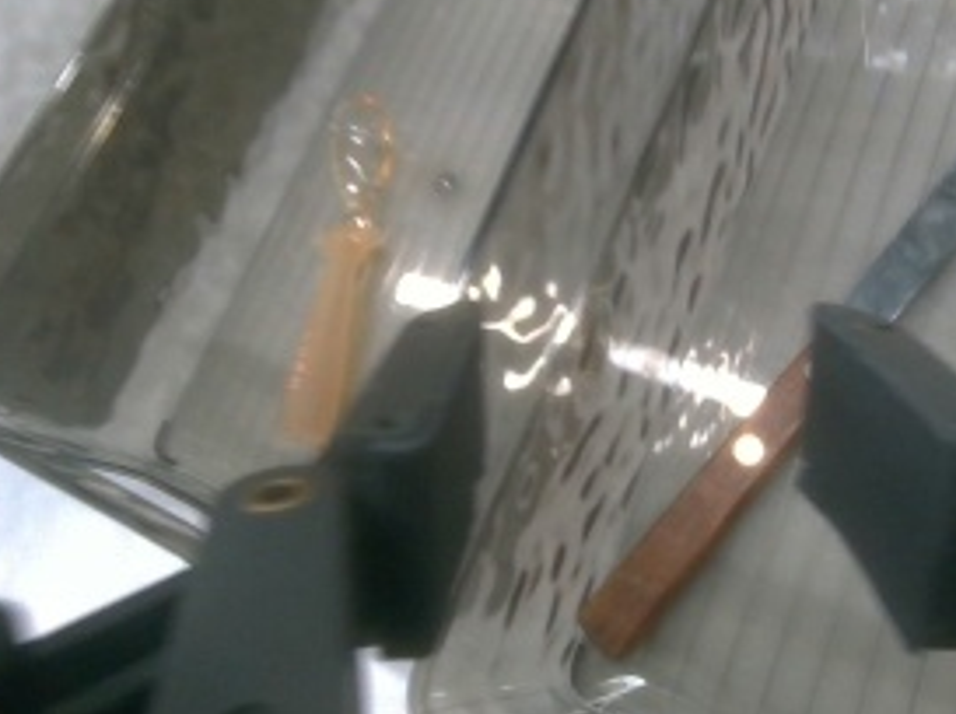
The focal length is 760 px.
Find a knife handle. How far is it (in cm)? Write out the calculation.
Position in the image: (621, 614)
Endpoints: (686, 484), (731, 522)
Span in the image = sqrt((731 - 686)**2 + (522 - 484)**2) = 59 px
Physical span ~ 1.5 cm
Distance from the camera = focal length * physical span / span in the image = 760 * 1.5 / 59 = 19.3 cm
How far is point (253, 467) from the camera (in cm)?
26.1
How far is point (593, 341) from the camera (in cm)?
16.4
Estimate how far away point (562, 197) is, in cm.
19.6
